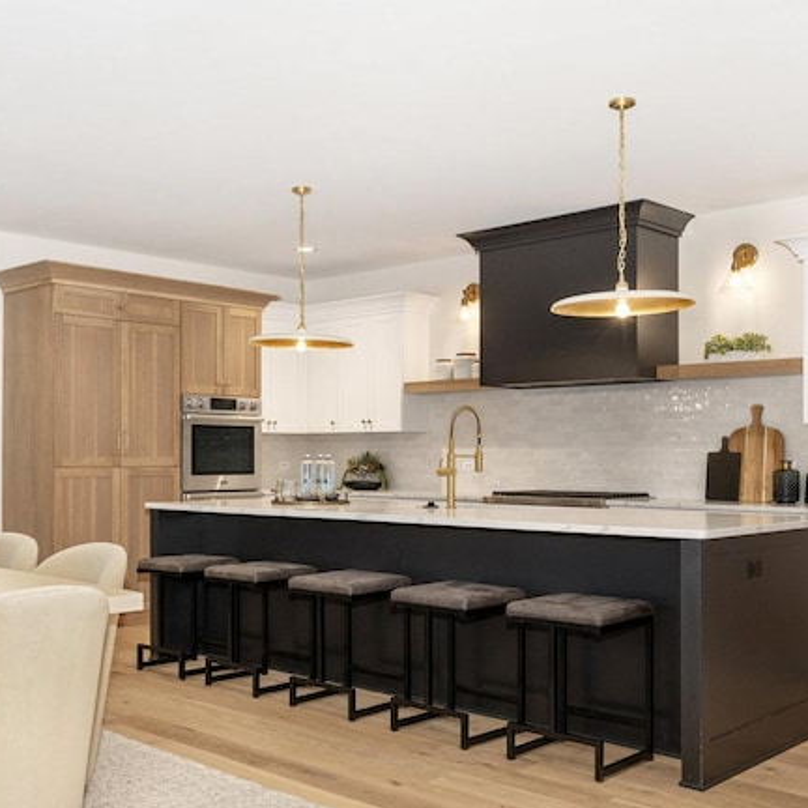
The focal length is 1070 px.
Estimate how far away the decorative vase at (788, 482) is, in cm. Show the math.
Endpoints: (786, 459), (786, 504)
True span ≈ 25.1 cm
Span in pixels = 504 - 459 = 45 px
Depth = focal length × true span / span in pixels = 1070 × 25.1 / 45 = 596.8 cm
